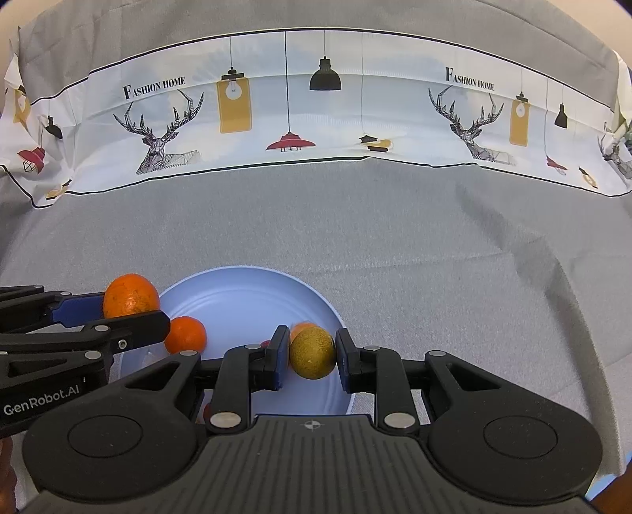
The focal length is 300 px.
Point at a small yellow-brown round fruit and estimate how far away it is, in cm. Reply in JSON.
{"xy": [312, 352], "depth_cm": 12.6}
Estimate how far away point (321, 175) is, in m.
0.418
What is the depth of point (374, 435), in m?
0.053
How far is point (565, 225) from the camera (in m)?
0.370
